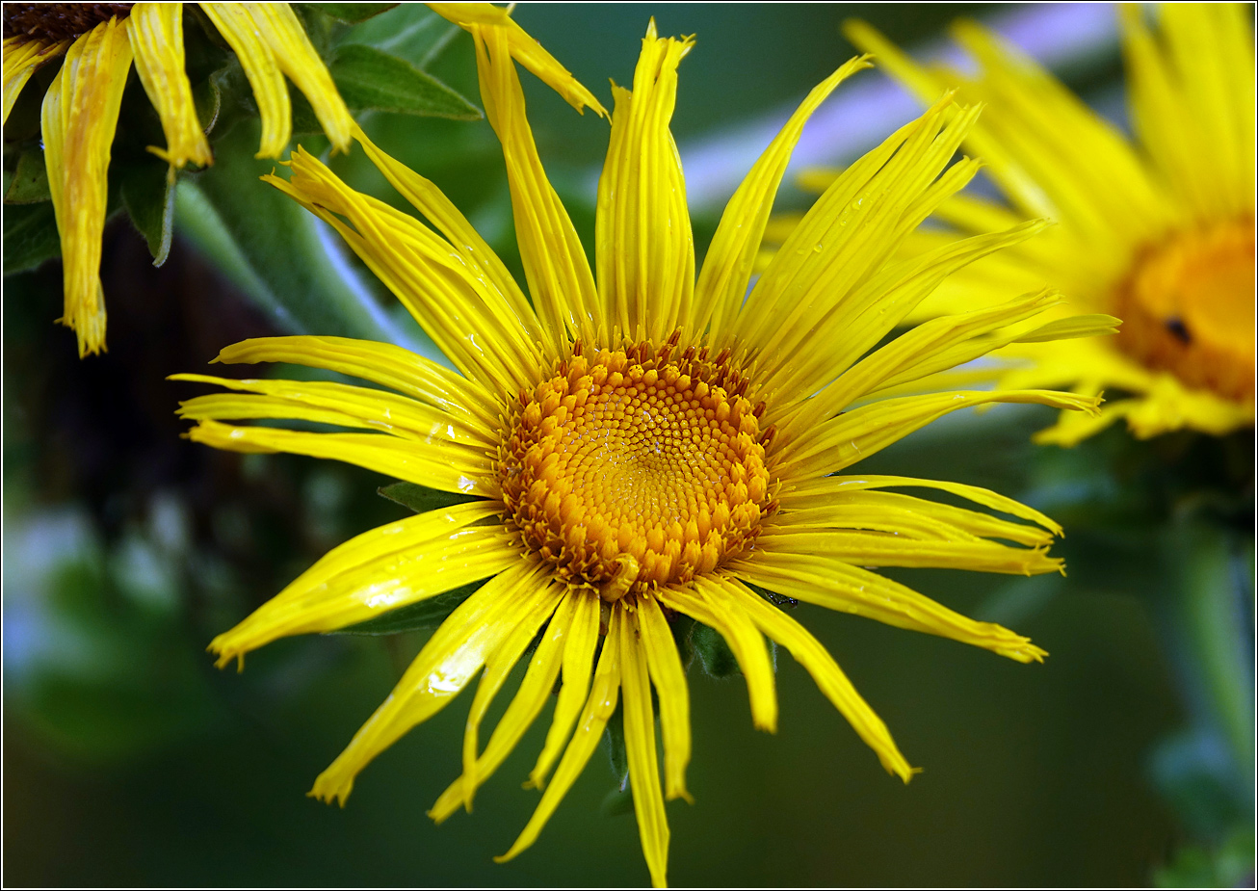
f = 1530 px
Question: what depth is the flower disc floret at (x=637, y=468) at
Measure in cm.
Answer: 15.1 cm

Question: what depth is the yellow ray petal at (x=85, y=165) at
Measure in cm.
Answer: 13.3 cm

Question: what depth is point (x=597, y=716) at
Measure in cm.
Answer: 13.2 cm

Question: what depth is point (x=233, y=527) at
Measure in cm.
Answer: 20.4 cm

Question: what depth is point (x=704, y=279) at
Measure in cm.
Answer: 15.4 cm

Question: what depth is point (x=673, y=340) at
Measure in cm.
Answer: 15.6 cm

